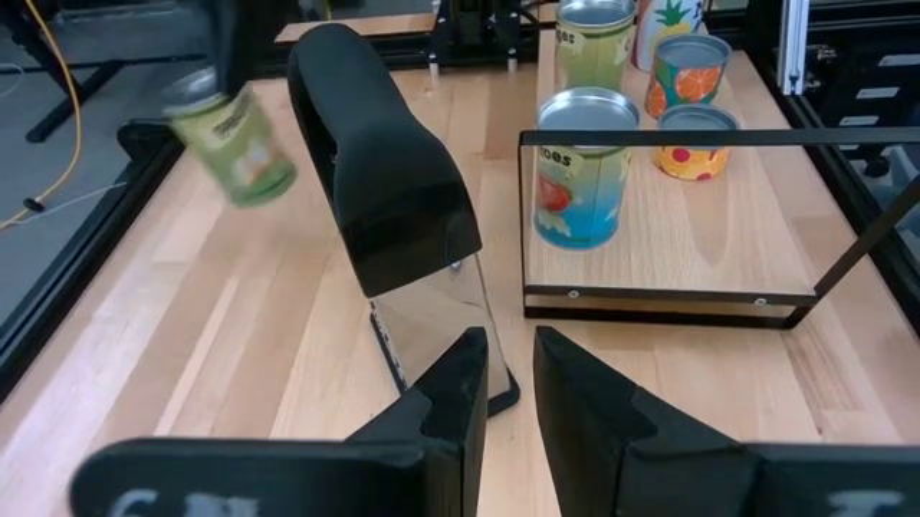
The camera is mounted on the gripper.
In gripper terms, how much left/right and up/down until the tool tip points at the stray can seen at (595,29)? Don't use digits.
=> Right ten centimetres / up eleven centimetres.
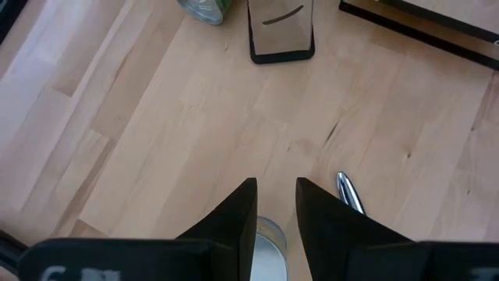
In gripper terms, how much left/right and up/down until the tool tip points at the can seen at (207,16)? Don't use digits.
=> Left seven centimetres / up ten centimetres.
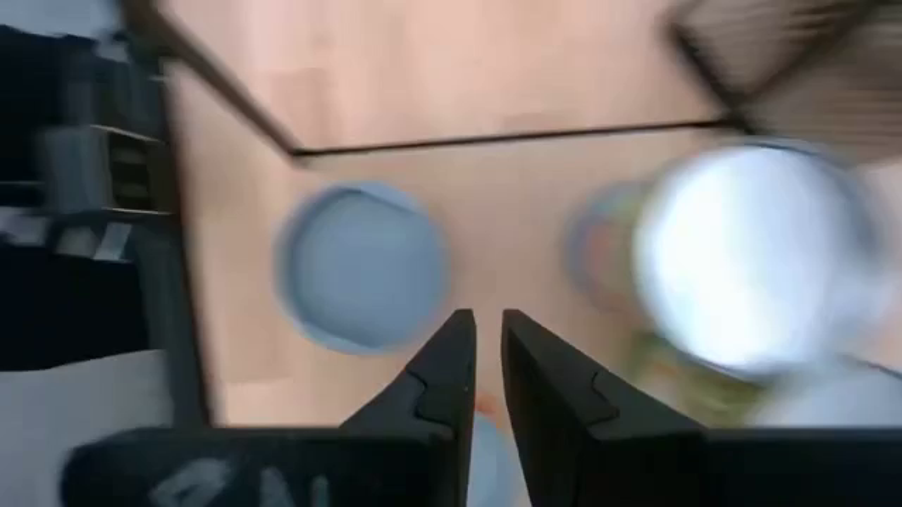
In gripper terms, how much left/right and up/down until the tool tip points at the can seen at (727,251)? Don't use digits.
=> Right six centimetres / up one centimetre.
